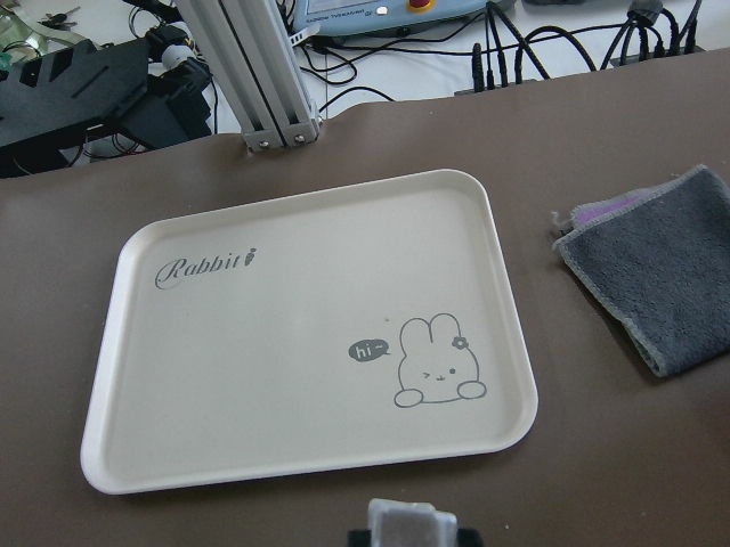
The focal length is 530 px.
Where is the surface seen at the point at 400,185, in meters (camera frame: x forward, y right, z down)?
(0.432, 0.028, -0.071)

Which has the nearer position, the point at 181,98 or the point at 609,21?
the point at 181,98

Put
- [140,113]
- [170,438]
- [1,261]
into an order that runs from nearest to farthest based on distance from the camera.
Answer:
[170,438] < [1,261] < [140,113]

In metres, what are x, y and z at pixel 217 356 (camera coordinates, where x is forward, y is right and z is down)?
(0.392, -0.111, 0.063)

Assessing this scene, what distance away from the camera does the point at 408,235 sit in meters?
0.413

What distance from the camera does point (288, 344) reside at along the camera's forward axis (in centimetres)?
38.5

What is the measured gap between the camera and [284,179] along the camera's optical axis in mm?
467

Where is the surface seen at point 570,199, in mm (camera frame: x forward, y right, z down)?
(402, 156, -55)

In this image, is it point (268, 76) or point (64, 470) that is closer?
point (64, 470)

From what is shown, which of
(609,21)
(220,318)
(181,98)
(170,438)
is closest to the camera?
(170,438)

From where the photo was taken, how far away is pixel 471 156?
1.448 feet

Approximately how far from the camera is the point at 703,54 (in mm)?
451

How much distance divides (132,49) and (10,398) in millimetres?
390

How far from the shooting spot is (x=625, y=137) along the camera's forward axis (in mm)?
422

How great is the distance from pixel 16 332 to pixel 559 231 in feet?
1.463

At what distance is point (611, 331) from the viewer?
1.135 ft

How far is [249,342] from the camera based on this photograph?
1.289ft

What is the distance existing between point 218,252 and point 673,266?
1.117 feet

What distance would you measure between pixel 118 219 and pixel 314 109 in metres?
0.206

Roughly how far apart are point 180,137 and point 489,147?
0.348 metres

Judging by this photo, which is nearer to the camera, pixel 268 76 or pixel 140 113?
pixel 268 76

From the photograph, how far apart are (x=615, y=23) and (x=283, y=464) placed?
0.624 meters

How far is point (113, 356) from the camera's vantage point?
1.322ft
